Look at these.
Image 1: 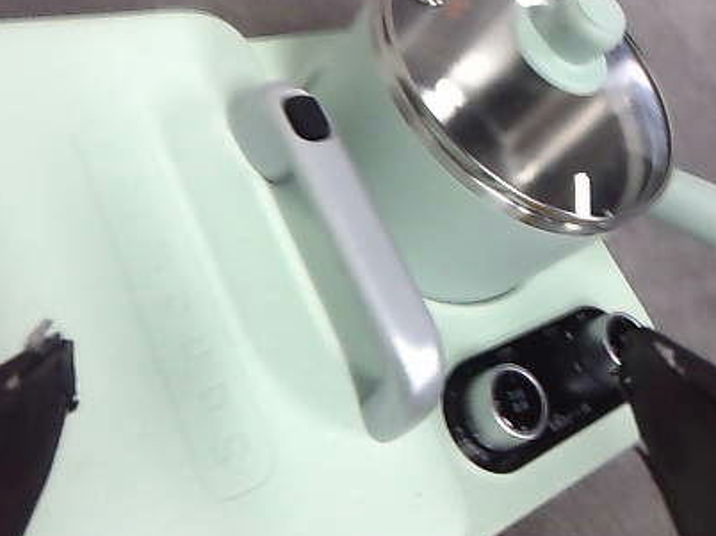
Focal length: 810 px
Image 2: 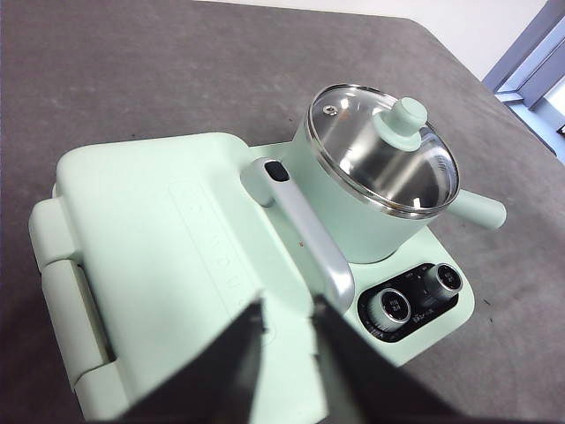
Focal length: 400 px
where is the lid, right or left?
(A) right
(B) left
A
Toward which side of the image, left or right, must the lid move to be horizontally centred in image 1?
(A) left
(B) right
A
